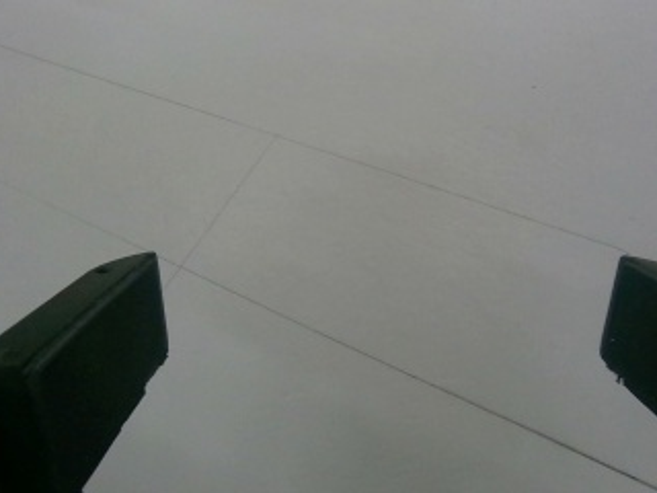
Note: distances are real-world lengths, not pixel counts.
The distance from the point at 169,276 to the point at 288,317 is 6 centimeters.
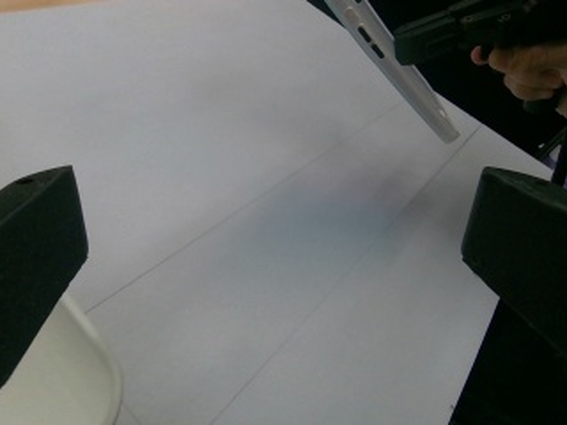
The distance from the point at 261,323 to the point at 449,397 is 14 centimeters.
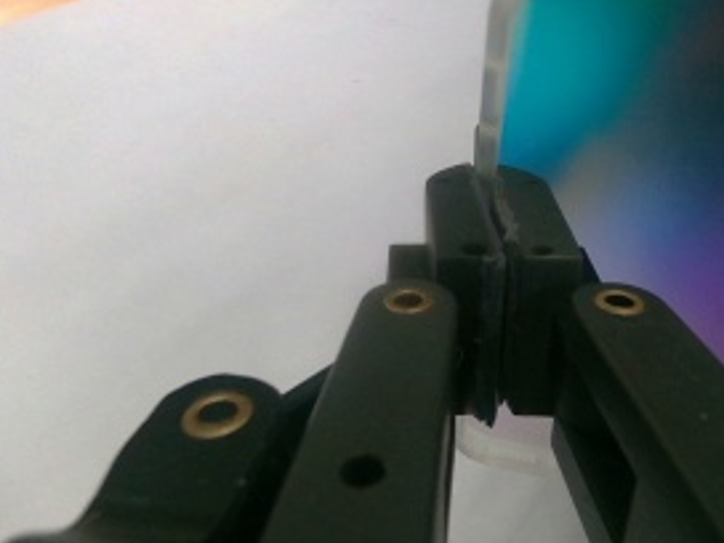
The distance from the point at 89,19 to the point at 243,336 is 24 centimeters.
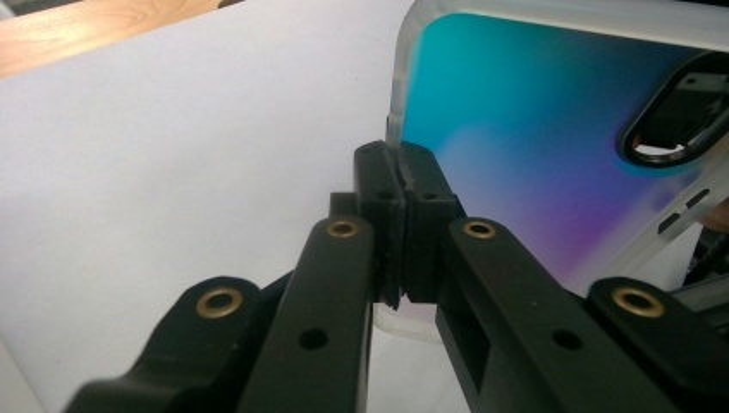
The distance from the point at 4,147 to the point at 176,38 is 17 centimeters.
